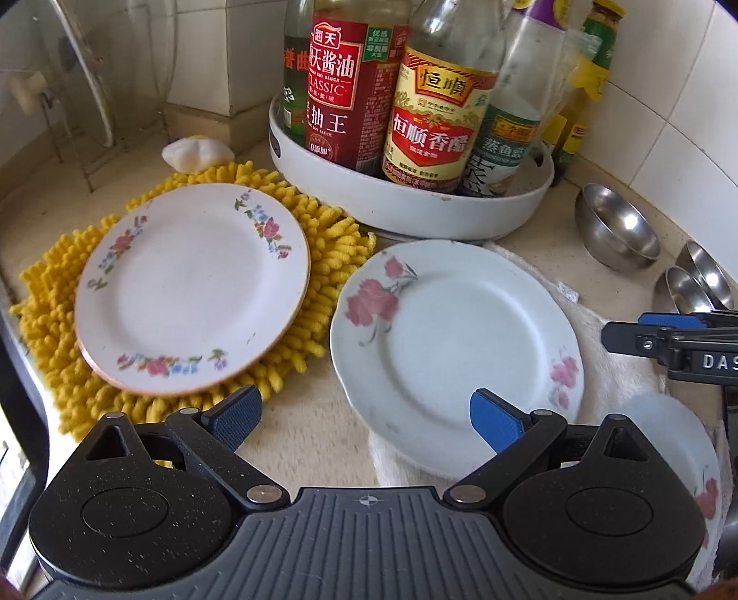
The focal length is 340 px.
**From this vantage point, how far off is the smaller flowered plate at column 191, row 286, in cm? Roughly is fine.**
21cm.

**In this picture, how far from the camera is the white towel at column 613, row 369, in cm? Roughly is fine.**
23cm.

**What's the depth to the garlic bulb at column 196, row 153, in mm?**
258mm.

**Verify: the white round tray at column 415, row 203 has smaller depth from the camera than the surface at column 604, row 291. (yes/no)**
Yes.

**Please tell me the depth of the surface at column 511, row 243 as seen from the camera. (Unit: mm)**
298mm.

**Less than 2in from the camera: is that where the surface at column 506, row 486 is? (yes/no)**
No.

